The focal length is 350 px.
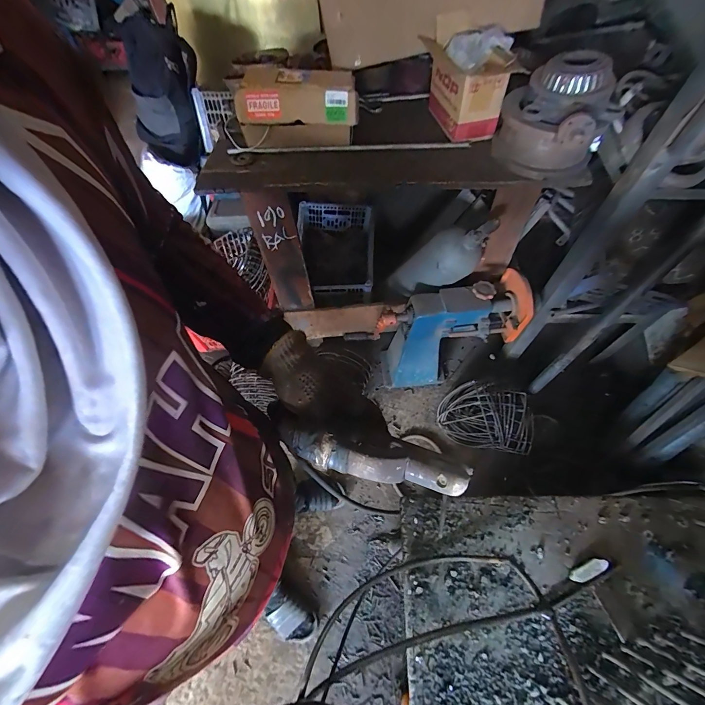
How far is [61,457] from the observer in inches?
6.10

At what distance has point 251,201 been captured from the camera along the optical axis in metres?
0.859

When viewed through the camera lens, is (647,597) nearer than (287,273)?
Yes

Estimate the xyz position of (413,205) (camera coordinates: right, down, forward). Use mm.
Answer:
(234, -563, 1325)

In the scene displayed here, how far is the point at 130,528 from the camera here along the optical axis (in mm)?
182

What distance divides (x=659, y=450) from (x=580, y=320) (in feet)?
1.436

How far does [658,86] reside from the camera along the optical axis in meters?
0.848

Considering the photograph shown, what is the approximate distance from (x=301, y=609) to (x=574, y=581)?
89.6cm

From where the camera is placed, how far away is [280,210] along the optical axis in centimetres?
87.5

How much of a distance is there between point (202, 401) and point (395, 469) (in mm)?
161

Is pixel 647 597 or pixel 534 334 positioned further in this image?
pixel 534 334

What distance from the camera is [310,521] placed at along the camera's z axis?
1.120 m

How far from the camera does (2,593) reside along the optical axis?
12.6 cm

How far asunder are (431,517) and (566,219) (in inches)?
52.25

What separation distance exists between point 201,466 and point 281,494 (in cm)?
9.7

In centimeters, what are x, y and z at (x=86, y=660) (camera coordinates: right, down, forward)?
(-13.2, 15.2, 17.1)

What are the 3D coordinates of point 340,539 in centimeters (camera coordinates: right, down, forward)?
(-3.8, 59.3, 109.8)

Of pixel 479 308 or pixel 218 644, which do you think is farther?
pixel 479 308

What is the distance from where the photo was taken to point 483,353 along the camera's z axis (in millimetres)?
1415

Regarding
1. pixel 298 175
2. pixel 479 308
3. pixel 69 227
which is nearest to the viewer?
pixel 69 227

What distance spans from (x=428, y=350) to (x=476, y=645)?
95.6 centimetres

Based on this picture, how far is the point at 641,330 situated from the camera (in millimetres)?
1246

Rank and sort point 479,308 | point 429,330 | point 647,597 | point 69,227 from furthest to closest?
point 429,330, point 479,308, point 647,597, point 69,227
